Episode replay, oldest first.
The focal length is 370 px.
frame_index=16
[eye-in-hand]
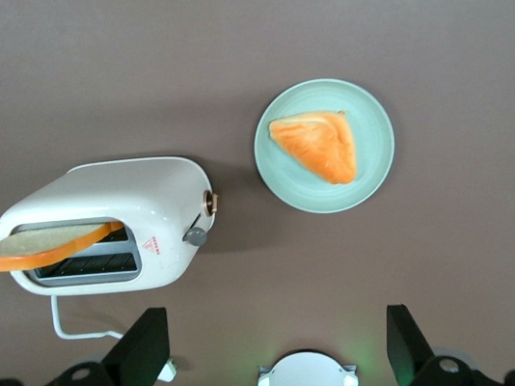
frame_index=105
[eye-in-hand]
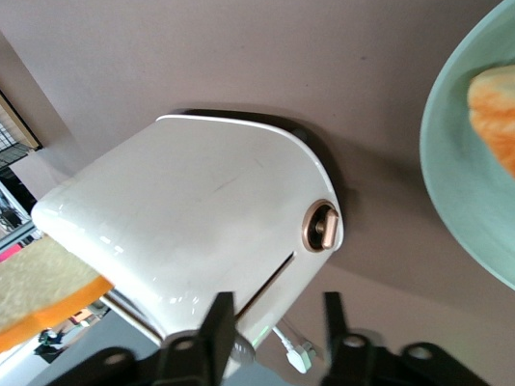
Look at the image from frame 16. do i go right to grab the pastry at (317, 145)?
yes
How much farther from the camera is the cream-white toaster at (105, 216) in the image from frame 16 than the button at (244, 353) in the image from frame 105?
21.9 centimeters
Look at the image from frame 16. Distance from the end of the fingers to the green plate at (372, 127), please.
around 41.4 centimeters
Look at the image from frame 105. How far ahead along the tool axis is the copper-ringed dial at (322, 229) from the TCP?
around 11.7 centimeters
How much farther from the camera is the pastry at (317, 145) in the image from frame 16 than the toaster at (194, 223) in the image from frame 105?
28.9 centimeters
